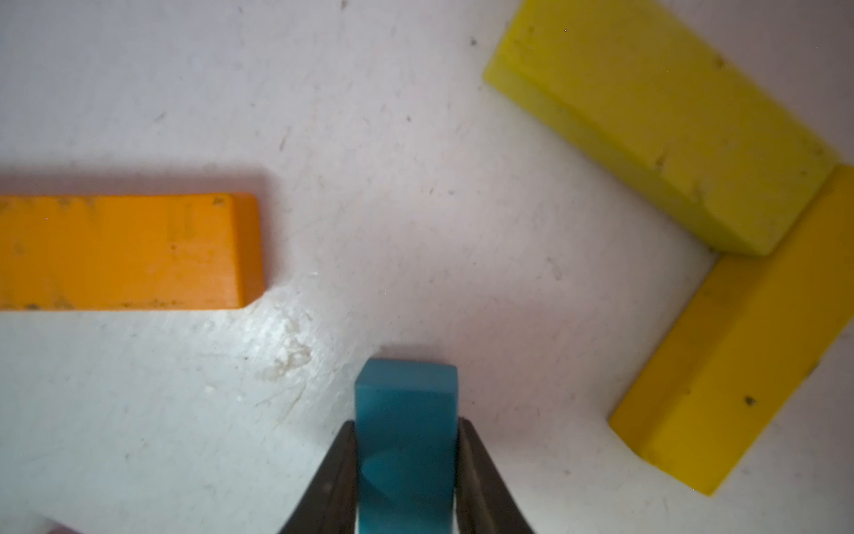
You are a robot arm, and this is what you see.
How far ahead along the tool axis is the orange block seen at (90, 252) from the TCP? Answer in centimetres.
About 0.5 centimetres along the axis.
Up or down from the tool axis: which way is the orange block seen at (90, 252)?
Go up.
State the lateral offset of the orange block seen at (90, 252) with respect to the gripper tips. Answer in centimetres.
8.3 centimetres to the left, roughly.
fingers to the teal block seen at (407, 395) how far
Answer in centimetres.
Looks like 2.5 centimetres.
